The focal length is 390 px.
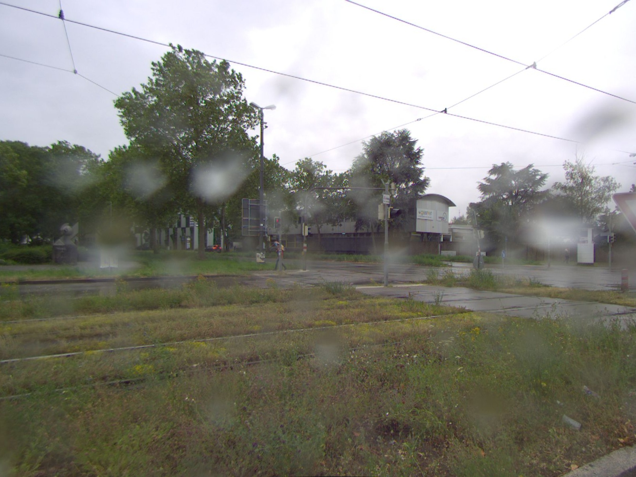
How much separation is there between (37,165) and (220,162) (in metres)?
27.1

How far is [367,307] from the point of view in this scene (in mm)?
8278

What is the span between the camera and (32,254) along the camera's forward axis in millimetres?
30438

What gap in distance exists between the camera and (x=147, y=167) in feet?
110

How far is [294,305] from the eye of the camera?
8.88 meters

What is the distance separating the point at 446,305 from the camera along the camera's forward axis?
8811 millimetres

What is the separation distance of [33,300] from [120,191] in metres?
34.1

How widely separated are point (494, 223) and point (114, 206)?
4342cm

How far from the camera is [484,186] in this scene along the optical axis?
75.9 m

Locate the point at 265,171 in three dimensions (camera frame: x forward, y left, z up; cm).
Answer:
(3876, 507, 628)

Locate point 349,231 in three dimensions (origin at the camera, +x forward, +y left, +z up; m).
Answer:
(69.39, -5.72, 1.11)

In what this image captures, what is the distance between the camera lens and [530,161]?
7439cm

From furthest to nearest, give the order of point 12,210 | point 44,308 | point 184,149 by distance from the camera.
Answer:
1. point 12,210
2. point 184,149
3. point 44,308

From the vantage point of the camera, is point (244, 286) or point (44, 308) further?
point (244, 286)

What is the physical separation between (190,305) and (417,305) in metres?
5.05

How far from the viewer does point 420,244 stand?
57671 mm

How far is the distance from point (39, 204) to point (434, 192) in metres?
52.7

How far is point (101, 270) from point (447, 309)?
13.5 meters

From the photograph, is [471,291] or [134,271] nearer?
[471,291]

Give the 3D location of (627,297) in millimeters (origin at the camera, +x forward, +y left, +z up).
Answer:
(10642, -8786, -1609)

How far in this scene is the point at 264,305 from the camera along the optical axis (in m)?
9.04

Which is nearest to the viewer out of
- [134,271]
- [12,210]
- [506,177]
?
[134,271]

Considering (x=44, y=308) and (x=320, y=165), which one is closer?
(x=44, y=308)
